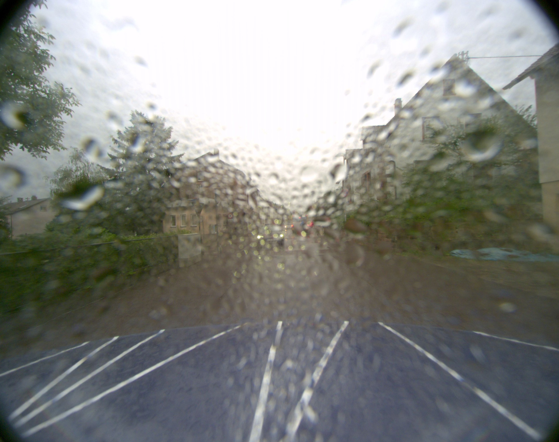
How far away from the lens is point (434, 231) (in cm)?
770

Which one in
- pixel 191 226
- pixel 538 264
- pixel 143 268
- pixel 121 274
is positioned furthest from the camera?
pixel 191 226

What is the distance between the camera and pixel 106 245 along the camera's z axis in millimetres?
4587

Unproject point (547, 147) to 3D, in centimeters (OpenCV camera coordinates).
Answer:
(948, -267, 696)

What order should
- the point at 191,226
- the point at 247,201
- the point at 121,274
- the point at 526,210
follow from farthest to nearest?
the point at 247,201
the point at 191,226
the point at 526,210
the point at 121,274

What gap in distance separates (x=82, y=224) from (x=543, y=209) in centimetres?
4417

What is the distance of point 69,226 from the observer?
92.3 feet

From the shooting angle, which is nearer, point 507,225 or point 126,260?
point 126,260

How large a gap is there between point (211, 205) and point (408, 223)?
18965mm

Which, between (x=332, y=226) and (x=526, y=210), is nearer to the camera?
(x=526, y=210)

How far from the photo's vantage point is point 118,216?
21.8 m

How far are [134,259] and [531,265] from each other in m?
11.7

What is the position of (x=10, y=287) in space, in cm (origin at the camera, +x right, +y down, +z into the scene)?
(-380, 90, 277)

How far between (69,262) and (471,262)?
1059cm

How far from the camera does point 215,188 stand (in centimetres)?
2667

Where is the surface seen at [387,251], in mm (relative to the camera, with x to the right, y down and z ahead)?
(4714, 1232, 8649)

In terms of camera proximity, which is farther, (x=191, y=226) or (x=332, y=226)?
(x=191, y=226)

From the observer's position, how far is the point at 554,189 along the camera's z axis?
6850 millimetres

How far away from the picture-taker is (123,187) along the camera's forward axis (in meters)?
21.7

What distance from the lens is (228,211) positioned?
2540 cm

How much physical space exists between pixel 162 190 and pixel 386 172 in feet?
77.9

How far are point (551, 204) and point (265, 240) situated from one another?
38.8 feet

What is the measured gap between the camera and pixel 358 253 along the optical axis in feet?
30.4
